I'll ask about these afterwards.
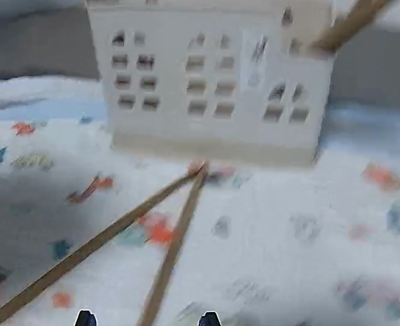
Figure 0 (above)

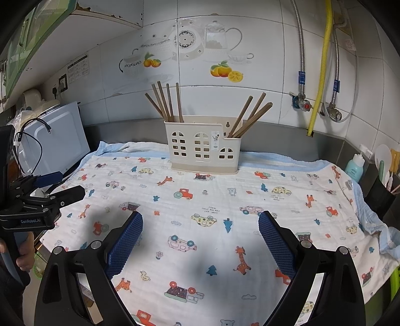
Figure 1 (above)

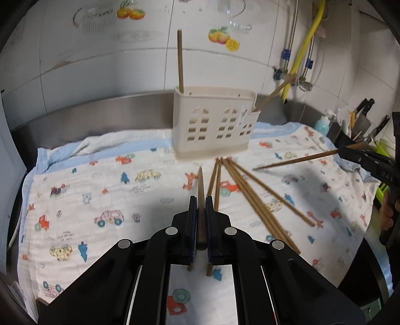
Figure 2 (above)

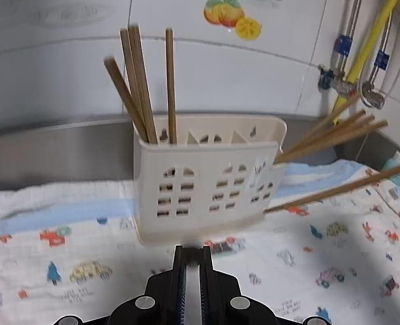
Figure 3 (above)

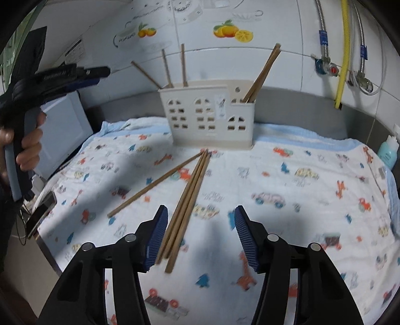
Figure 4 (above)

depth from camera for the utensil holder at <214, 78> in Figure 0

I'd say 28.5cm.

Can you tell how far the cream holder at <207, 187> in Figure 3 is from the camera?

About 26.7cm.

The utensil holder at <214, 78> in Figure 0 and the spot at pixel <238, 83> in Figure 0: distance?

About 1.9cm apart.

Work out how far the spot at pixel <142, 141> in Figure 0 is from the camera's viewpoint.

33.5cm from the camera.

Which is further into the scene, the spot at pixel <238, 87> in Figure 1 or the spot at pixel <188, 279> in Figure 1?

The spot at pixel <238, 87> in Figure 1.

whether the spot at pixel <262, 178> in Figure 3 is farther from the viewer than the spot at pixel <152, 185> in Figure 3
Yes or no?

Yes

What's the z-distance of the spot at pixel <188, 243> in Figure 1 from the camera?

25.5cm.

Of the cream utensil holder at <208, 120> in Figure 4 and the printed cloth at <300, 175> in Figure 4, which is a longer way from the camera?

The cream utensil holder is deeper.

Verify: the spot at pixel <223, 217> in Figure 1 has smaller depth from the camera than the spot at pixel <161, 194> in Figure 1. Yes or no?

Yes

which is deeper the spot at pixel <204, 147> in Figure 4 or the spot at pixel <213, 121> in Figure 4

Probably the spot at pixel <204, 147> in Figure 4.

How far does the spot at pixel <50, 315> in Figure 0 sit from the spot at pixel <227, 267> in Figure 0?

My estimate is 11.9cm.

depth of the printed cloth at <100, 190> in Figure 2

I'd estimate 23.2cm.

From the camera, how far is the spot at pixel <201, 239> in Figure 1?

Approximately 25.9cm.

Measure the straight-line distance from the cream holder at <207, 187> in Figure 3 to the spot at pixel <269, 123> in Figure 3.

Just about 13.6cm.

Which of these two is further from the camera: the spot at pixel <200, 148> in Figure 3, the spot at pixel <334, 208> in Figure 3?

The spot at pixel <334, 208> in Figure 3.

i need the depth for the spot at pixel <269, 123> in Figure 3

33.2cm, roughly.

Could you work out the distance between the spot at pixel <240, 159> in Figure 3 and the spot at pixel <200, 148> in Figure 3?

Roughly 5.1cm.

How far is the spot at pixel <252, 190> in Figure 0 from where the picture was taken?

Approximately 30.1cm.

